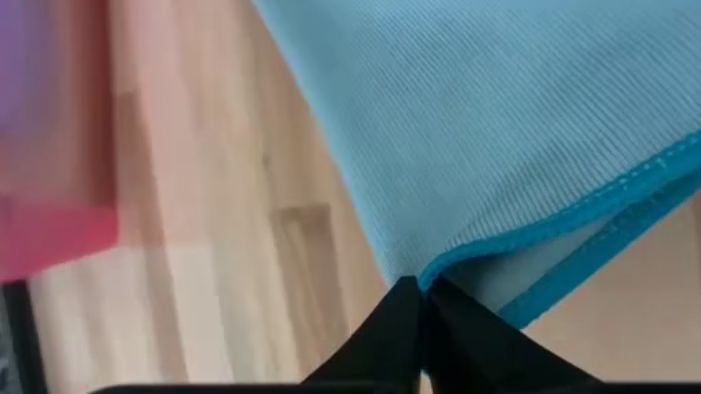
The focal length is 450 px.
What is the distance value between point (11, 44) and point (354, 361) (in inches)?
10.85

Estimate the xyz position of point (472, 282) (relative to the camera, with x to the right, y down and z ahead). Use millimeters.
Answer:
(30, 21, 107)

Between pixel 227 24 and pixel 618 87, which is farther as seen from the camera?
pixel 227 24

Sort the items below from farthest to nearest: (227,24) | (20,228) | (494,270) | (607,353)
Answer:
(20,228) > (227,24) > (607,353) > (494,270)

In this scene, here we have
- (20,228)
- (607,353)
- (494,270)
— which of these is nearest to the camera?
(494,270)

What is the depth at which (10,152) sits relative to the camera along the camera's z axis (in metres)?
0.251

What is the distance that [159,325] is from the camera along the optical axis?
11.35 inches

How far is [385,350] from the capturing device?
67 mm

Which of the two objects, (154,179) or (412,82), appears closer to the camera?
(412,82)

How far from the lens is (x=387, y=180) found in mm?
146

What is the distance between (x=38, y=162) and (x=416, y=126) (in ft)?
0.751

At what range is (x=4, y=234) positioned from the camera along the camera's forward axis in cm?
25.3

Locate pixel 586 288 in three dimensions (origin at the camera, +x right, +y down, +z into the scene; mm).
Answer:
(75, 29, 135)

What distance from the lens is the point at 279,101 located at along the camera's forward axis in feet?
0.680

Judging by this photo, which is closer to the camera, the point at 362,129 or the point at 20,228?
the point at 362,129

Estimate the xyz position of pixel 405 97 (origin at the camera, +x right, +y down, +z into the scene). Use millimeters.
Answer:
(19, -33, 152)

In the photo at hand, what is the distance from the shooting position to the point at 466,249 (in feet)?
0.342

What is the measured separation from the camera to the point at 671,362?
0.403 ft

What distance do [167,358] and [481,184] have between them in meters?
0.245

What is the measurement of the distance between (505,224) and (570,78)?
0.147 feet

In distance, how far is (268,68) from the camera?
210 mm

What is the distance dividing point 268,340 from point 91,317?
19.5cm

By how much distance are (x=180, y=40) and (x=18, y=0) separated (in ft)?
0.279
